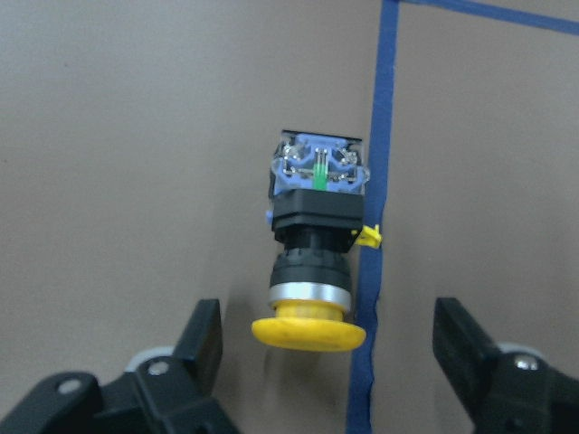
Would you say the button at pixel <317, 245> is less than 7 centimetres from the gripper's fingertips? Yes.
